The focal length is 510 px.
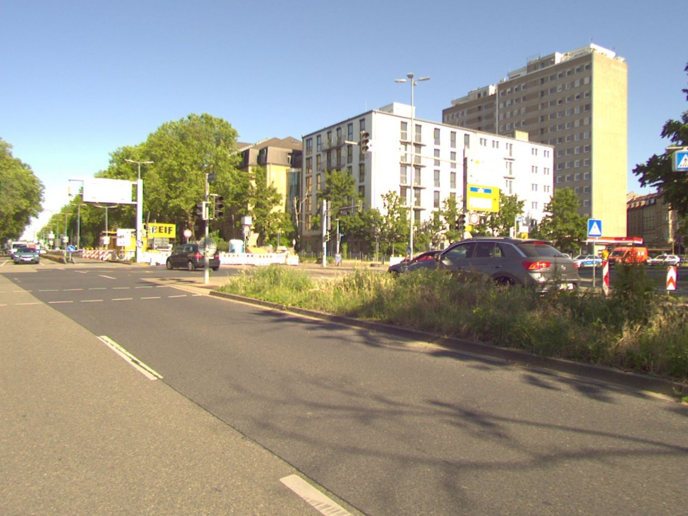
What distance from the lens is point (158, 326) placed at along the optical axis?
379 inches

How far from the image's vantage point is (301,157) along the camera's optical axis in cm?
7848

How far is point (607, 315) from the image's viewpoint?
6.04 meters

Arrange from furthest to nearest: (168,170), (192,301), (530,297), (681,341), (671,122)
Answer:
(168,170) > (671,122) > (192,301) > (530,297) > (681,341)

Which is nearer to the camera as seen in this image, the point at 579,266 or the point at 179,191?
the point at 579,266

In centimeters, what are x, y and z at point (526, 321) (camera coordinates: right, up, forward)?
(238, -81, 666)

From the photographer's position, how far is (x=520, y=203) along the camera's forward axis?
77.7 meters

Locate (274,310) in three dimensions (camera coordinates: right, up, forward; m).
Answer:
(-1.54, -1.11, 11.39)

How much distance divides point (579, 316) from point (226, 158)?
230 ft

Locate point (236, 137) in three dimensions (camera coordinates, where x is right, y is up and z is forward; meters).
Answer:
(-15.93, 17.32, 75.88)

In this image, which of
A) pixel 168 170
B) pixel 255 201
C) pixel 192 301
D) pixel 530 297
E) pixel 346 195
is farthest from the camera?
pixel 168 170

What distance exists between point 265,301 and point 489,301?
580 centimetres

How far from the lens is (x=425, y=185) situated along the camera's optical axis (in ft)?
221

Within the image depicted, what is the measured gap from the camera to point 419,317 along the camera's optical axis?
812 cm

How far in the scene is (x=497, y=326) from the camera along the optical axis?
23.4 feet

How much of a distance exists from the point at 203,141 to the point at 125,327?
68255 millimetres

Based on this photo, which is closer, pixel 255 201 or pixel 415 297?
pixel 415 297

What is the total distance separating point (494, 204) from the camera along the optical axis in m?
25.6

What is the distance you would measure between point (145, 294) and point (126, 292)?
1216 millimetres

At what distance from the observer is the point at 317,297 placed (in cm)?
1064

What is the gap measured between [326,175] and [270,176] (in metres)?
10.8

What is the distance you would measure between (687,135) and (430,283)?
3292 centimetres

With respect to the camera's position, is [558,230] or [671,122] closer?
[671,122]
